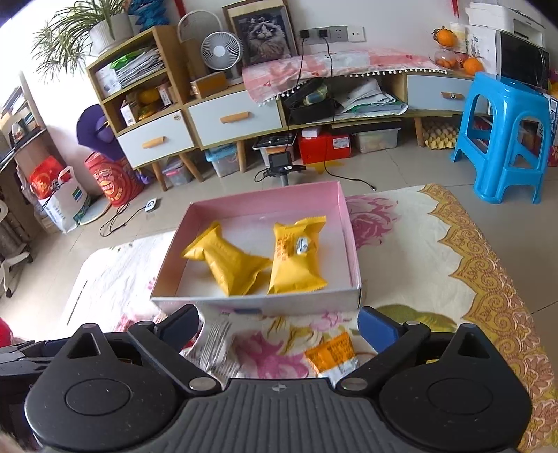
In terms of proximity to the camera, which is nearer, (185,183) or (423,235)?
(423,235)

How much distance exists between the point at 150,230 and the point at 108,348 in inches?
44.80

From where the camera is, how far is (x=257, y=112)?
95.6 centimetres

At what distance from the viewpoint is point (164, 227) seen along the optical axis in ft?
3.460

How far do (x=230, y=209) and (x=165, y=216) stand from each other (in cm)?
81.6

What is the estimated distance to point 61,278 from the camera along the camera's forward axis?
3.360 feet

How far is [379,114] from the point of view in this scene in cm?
91.1

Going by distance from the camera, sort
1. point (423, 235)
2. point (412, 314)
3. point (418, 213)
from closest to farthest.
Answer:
point (412, 314)
point (423, 235)
point (418, 213)

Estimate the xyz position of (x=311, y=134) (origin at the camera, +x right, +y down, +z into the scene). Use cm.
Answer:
(13.3, -48.6, 104.7)

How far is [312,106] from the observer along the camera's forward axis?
0.925 meters

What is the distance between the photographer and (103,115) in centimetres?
97.0

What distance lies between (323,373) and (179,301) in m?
0.180

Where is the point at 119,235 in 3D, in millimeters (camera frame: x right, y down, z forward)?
(-795, -56, 1107)

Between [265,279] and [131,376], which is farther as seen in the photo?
[265,279]

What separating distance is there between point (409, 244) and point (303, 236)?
14.9 cm

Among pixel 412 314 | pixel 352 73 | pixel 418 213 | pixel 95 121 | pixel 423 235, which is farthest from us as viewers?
pixel 95 121

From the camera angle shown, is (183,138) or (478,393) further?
(183,138)

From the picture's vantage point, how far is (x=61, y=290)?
964mm

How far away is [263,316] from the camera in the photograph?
0.961ft

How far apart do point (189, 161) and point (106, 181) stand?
0.549m

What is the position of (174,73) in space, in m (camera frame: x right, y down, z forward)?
(-0.436, -0.709, 0.825)

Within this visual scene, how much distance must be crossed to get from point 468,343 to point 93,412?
4.41 inches

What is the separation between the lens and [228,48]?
83.3 cm
